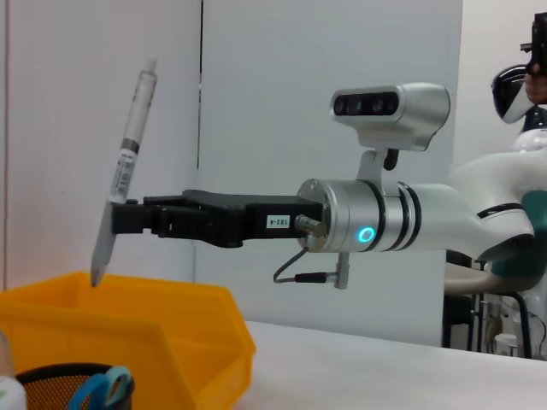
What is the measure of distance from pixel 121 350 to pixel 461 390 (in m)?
0.39

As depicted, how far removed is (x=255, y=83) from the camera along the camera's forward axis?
827mm

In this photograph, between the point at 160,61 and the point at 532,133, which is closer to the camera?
the point at 160,61

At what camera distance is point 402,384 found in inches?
24.10

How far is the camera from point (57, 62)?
1.771 ft

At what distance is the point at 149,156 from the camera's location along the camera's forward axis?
28.45 inches

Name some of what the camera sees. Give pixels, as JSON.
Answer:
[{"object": "pen", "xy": [122, 171]}]

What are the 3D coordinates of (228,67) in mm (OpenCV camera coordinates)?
(-62, -224, 835)

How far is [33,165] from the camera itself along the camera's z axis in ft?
1.71

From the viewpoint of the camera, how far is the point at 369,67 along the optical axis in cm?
78.1

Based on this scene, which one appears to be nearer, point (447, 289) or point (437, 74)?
point (437, 74)

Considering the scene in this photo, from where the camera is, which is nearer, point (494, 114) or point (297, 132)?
point (297, 132)

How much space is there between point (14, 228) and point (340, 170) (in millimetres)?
475

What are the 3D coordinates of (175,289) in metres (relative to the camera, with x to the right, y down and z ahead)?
(-0.097, 0.087, 0.547)

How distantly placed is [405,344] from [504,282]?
0.67 meters

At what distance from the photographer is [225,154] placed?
85.5 cm

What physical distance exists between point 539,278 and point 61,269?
47.44 inches

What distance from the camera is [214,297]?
53.5cm
